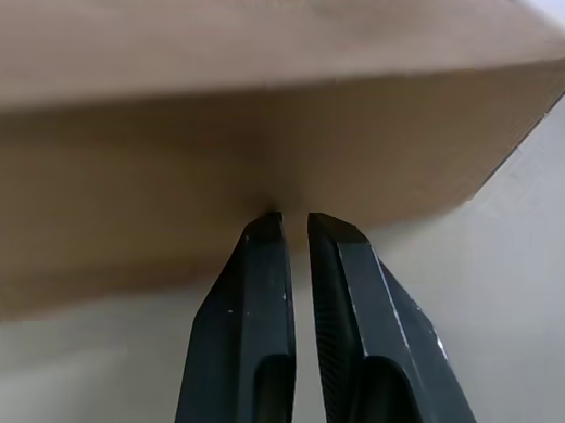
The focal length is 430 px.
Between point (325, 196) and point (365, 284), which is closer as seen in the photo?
point (365, 284)

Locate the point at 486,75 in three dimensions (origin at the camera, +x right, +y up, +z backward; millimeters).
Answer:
(41, 27, -86)

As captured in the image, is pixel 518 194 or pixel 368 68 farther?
pixel 518 194

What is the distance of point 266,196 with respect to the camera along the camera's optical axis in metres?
0.087

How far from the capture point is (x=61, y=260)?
0.081 meters

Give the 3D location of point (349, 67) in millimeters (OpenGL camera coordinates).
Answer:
(11, 24, -72)

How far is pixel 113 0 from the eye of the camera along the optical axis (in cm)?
6.9

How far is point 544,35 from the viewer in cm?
10.1

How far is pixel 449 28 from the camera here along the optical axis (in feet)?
0.298

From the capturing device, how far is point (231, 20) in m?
0.074

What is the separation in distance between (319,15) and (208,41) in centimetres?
2.6

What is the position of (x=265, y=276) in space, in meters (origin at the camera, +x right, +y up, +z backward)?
(-0.003, -0.010, -0.068)

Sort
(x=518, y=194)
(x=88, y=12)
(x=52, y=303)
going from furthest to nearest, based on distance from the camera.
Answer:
(x=518, y=194) > (x=52, y=303) > (x=88, y=12)

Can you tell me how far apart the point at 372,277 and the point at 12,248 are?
0.062 meters

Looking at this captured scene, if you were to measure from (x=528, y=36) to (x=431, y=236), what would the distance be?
0.061 m

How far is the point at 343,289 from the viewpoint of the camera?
67 mm

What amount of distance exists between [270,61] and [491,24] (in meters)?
0.061

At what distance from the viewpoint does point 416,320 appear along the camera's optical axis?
0.065m

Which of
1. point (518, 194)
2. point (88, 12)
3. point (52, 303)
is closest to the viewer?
point (88, 12)

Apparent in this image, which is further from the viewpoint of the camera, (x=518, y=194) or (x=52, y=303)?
(x=518, y=194)

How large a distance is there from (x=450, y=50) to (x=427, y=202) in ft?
0.186

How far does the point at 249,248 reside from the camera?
0.073 metres

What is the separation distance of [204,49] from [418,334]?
55 millimetres
